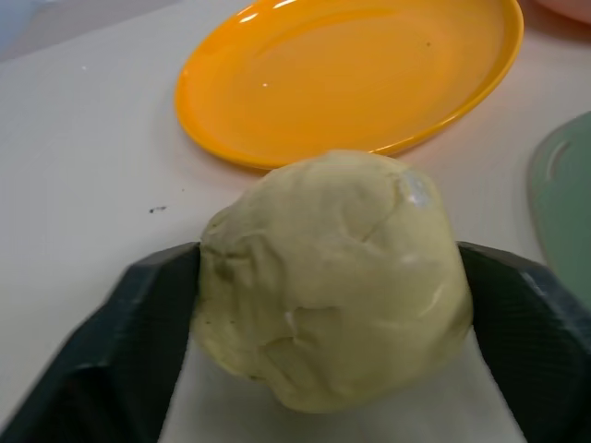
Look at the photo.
Question: How far away from the viewer does the spot at (324, 387) sit in cm? Just the number.
Answer: 7.7

Question: How far away does the spot at (429, 349) sit from the point where this was shot in cm? Just the number.
Answer: 7.4

Question: Give the depth of the spot at (283, 210) relative to the camera. Measure in cm. Just the number.
Answer: 8.4

Question: How far away from the viewer does the spot at (481, 344) sit in cm? Just the number.
Answer: 8.3

Question: Find the depth of the spot at (429, 299). Measure in cm. Just the number.
Answer: 7.4

Question: Do you think the spot at (463, 113) or the spot at (280, 200) is closer to the camera?
Answer: spot at (280, 200)

Question: Measure the spot at (429, 349) to the spot at (463, 113), straight line. Measure in cm. Just the number.
Answer: 12.6

